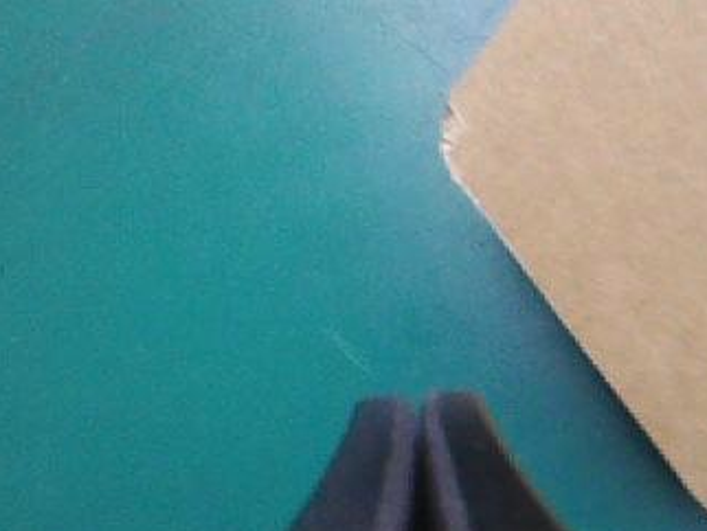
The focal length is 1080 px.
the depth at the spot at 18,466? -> Somewhere near 32.6 cm.
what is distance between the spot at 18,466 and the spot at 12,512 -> Close to 1.3 cm.
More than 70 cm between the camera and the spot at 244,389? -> no
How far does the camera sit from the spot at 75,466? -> 32.2 cm from the camera.
